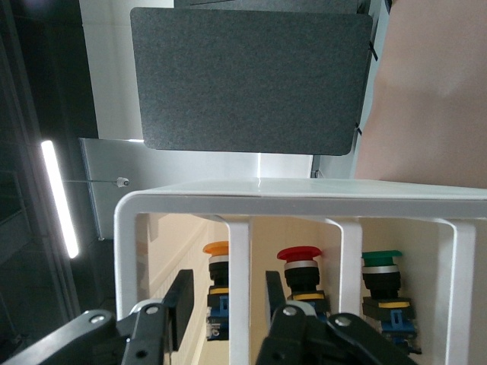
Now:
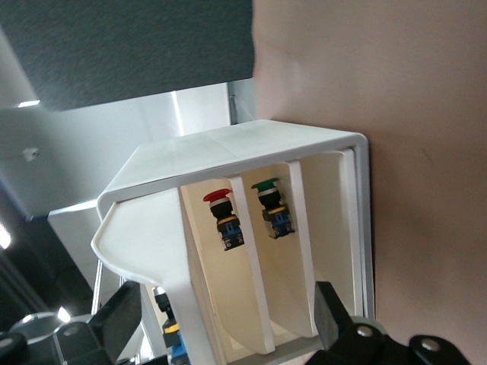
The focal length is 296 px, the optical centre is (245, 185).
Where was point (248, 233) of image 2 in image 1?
hidden
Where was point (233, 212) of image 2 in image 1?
[319, 287]
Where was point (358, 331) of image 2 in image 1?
on the gripper
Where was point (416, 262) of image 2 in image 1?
out of view
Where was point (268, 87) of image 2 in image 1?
[382, 143]
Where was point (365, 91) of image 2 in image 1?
out of view
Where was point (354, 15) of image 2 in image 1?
out of view
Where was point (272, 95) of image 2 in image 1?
[386, 153]
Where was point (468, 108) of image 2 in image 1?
out of view
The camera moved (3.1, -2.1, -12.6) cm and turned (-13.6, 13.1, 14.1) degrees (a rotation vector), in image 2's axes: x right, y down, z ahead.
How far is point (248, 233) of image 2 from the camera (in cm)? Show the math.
Match in image 1: hidden, so can't triangulate
Depth ≈ 33.1 cm
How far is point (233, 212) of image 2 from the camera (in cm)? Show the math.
Match in image 1: (319, 287)
Lens distortion: small
With the camera's turn undone = (319, 287) rotated by (13.6, -13.1, -14.1) degrees = (261, 200)
Shift in x = 261 - 233 = 28 px
Pixels from centre = 261 - 245 = 16 px
Depth = (focal length · move right - pixels from centre · move ahead) / shift = (296 · 3.1 - 16 · (-12.6)) / 28 = (917.6 - (-201.6)) / 28 = 1119.2 / 28 = 40.0 cm
